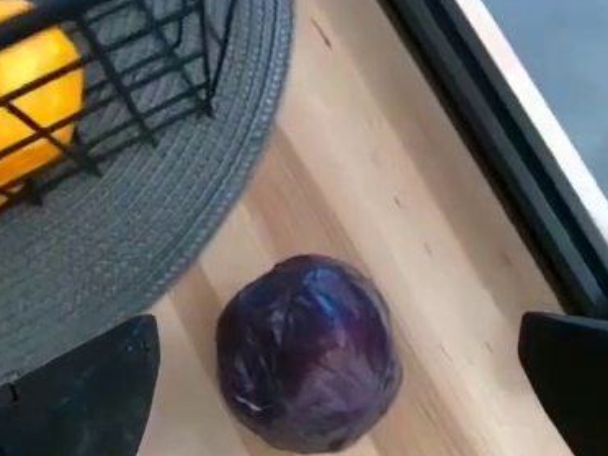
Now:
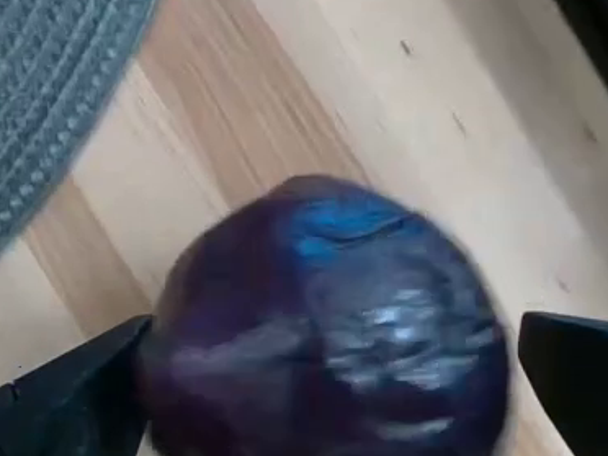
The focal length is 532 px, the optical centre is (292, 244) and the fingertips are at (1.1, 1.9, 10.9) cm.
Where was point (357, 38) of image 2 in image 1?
[368, 194]
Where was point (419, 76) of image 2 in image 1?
[405, 218]
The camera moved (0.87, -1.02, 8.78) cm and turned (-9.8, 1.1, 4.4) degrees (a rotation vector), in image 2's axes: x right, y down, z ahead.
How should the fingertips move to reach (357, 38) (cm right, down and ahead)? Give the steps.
Same point in image 1: (368, 194)
Lens distortion: small
Without the rotation = (368, 194) rotated by (9.8, -1.1, -4.4) degrees = (352, 95)
Shift in y = 95 - 38 = 57 px
Pixels from centre = 95 - 244 = -149 px
Depth = (focal length * move down - pixels from centre * move ahead) / shift = (532 * (-1.02) - (-149) * 8.78) / 57 = (-542.64 - (-1308.22)) / 57 = 765.58 / 57 = 13.4 cm
Right of the camera = (x - centre x) * depth / focal length = (357 - 292) * 13.4 / 532 = 1.6 cm
Down from the camera = (y - centre y) * depth / focal length = (38 - 244) * 13.4 / 532 = -5.2 cm
Offset = (right, down, depth) - fingertips = (1.6, -5.2, 13.4) - (1.1, 1.9, 10.9) = (0.5, -7.1, 2.5) cm
Is that point where the fingertips would close? no
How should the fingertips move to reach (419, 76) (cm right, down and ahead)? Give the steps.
Same point in image 1: (405, 218)
Lens distortion: small
Without the rotation = (405, 218) rotated by (9.8, -1.1, -4.4) degrees = (391, 117)
Shift in y = 117 - 76 = 41 px
Pixels from centre = 117 - 244 = -127 px
Depth = (focal length * move down - pixels from centre * move ahead) / shift = (532 * (-1.02) - (-127) * 8.78) / 41 = (-542.64 - (-1115.06)) / 41 = 572.42 / 41 = 14.0 cm
Right of the camera = (x - centre x) * depth / focal length = (419 - 292) * 14.0 / 532 = 3.3 cm
Down from the camera = (y - centre y) * depth / focal length = (76 - 244) * 14.0 / 532 = -4.4 cm
Offset = (right, down, depth) - fingertips = (3.3, -4.4, 14.0) - (1.1, 1.9, 10.9) = (2.2, -6.3, 3.1) cm
Is that point where the fingertips would close? no
